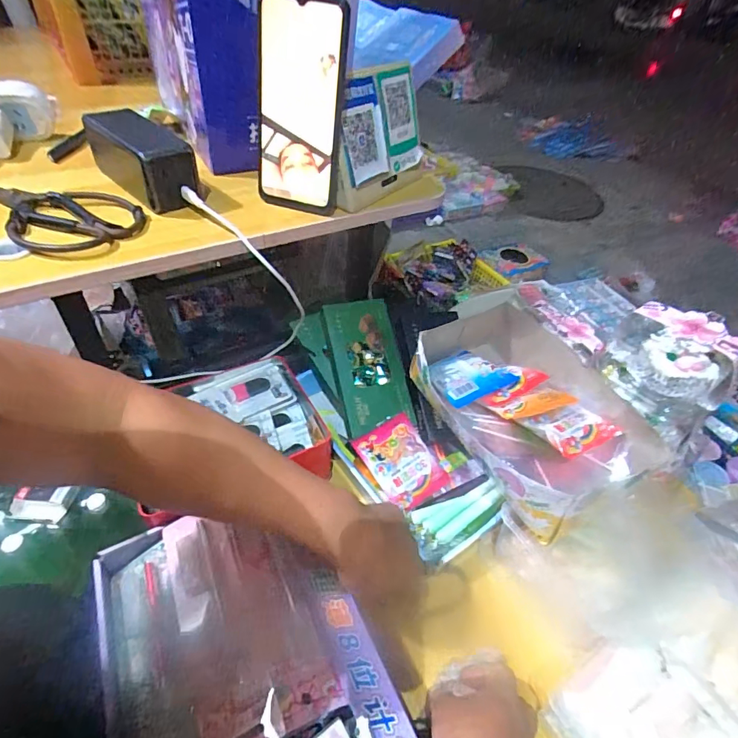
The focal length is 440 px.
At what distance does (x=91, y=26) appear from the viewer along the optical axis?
62.5 cm

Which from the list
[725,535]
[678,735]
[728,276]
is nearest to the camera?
[678,735]

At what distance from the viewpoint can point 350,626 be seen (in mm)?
370

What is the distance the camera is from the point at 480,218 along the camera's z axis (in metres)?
2.123

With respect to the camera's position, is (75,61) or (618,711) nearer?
(618,711)

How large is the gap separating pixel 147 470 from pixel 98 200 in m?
0.269

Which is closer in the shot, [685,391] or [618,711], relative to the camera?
[618,711]

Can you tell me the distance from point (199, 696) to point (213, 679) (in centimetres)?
1.3

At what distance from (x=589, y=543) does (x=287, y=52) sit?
1.750ft

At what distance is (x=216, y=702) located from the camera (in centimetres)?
32.7

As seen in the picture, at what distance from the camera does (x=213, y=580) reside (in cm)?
38.1

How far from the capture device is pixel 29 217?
372 millimetres

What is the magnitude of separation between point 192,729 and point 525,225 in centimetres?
220.8

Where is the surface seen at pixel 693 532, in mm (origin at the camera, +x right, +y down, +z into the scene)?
(328, 165, 450)

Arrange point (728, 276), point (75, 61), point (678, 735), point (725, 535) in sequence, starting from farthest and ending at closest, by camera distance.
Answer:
point (728, 276), point (75, 61), point (725, 535), point (678, 735)

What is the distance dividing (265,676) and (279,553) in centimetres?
9.1

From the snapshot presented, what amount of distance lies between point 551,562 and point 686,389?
0.235 metres

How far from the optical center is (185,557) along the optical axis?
392 mm

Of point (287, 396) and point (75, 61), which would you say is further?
point (75, 61)

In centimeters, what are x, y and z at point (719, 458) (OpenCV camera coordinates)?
(90.0, 22.9, 114.2)

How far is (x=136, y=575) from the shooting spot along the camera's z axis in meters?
0.390

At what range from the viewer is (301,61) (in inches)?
14.67

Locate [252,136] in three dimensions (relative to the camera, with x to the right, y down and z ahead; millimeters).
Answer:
(-121, -240, 460)
